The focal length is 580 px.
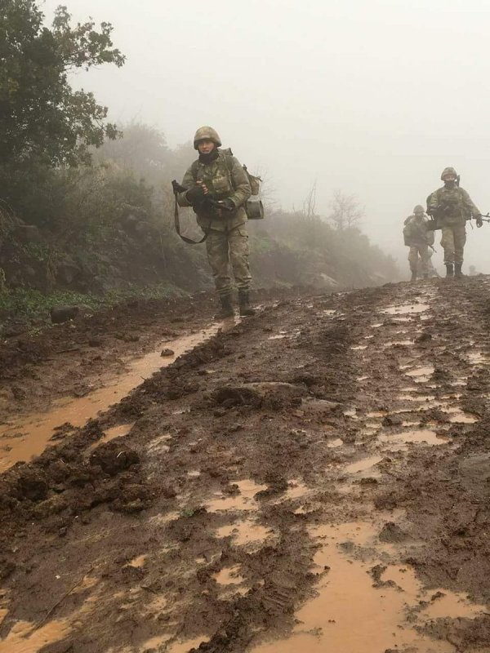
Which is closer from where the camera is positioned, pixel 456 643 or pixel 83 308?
pixel 456 643

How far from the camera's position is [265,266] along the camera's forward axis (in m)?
16.9

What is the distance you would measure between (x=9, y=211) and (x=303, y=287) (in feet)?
24.0

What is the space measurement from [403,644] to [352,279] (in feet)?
69.5

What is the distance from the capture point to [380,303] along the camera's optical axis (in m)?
7.73

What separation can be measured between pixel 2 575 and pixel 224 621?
97 cm

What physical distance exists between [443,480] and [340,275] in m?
19.3

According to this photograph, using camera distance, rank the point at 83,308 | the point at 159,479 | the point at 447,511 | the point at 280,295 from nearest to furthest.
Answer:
the point at 447,511
the point at 159,479
the point at 83,308
the point at 280,295

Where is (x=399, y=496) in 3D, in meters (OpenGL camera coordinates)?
(0.63, -0.69, -2.38)

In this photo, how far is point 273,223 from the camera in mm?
23656

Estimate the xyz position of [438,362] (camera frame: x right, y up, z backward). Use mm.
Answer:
(1443, -270, -4328)

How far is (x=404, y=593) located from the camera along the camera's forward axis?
1.81 metres

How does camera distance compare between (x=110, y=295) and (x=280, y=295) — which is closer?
(x=110, y=295)

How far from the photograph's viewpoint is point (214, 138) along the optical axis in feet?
24.9

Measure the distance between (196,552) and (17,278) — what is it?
7.41m

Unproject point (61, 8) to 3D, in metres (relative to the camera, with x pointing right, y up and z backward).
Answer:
(-3.29, 5.71, -10.45)

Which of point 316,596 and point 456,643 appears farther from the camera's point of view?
point 316,596

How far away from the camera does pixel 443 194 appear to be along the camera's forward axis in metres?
12.3

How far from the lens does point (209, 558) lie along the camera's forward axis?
6.99ft

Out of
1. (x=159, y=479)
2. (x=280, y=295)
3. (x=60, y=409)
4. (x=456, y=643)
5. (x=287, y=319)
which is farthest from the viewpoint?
(x=280, y=295)

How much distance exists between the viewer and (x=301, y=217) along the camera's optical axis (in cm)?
2489

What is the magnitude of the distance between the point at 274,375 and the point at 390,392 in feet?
3.19

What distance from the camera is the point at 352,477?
2.61 metres
